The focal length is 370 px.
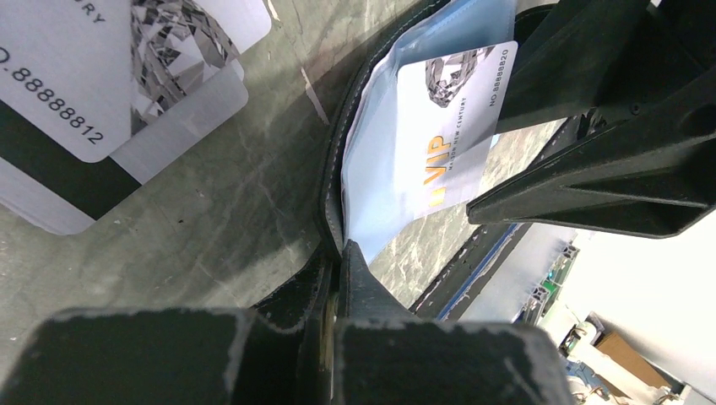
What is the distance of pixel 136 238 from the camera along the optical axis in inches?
4.08

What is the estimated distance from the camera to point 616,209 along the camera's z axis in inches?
5.82

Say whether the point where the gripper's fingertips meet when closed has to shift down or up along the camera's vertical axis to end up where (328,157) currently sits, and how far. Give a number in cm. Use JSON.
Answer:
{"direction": "up", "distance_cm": 3.4}

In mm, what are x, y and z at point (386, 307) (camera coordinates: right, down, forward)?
(6, 23, 80)

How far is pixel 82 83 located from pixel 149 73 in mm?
12

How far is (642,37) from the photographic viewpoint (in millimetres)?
145

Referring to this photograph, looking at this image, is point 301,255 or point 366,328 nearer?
point 366,328

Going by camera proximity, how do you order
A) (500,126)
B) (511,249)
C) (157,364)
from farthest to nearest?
(511,249), (500,126), (157,364)

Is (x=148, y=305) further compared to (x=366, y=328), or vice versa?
(x=148, y=305)

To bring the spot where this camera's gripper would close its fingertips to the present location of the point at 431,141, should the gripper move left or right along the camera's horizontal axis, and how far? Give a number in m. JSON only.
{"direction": "right", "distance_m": 0.038}

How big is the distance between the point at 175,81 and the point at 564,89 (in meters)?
0.159

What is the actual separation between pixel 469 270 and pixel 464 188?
6.88 inches

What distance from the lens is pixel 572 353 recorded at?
37.71 inches

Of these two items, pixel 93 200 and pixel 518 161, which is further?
pixel 518 161

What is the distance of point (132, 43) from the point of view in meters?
0.073

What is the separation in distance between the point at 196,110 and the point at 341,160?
2.12 inches

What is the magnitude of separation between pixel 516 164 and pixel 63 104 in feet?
0.986

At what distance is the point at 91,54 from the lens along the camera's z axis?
6.9cm

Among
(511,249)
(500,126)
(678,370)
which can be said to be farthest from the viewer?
(678,370)

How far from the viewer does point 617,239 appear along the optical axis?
140.5 cm

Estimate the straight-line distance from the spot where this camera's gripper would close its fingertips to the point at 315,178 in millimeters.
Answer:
30

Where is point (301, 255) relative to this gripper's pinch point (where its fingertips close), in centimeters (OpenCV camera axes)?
(-1.8, 0.5, 1.0)

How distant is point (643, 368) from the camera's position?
79.09 inches

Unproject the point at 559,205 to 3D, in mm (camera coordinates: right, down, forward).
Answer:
(82, 0, 146)

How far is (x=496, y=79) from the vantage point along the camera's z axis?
0.149 m

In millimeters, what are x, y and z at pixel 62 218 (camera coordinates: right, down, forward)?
(-65, 3, 80)
